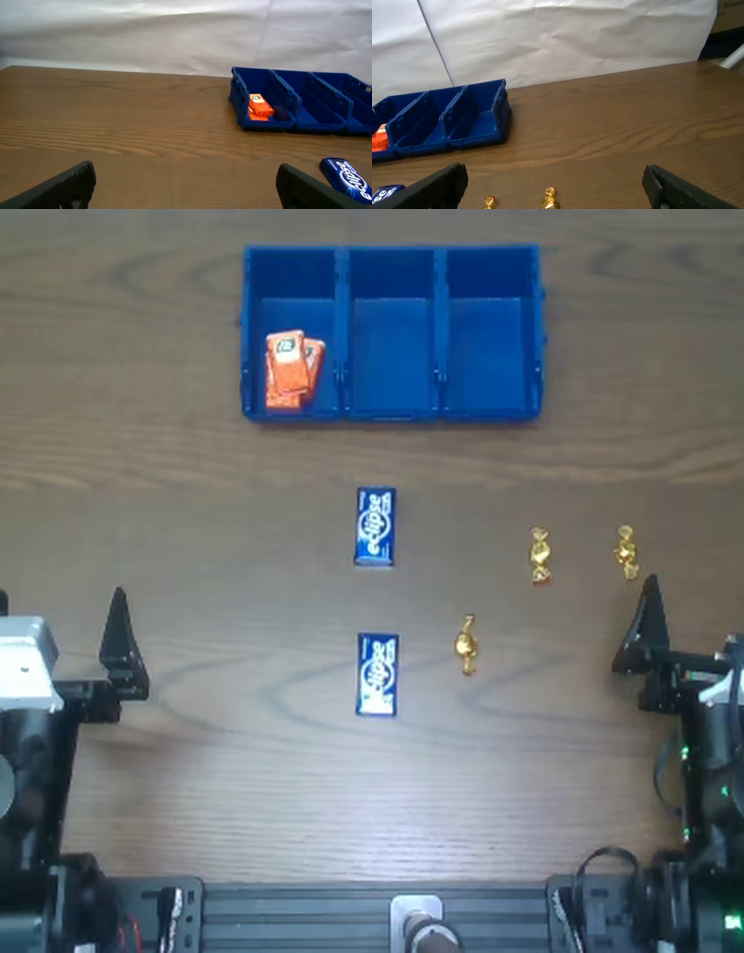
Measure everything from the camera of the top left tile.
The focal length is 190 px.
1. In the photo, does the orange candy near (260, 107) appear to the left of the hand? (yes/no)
No.
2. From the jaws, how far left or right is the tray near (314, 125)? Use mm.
right 245
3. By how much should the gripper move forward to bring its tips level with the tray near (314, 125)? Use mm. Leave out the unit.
257
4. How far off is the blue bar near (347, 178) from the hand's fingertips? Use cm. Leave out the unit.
30.4
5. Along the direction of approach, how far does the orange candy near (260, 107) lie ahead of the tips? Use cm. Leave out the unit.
28.2
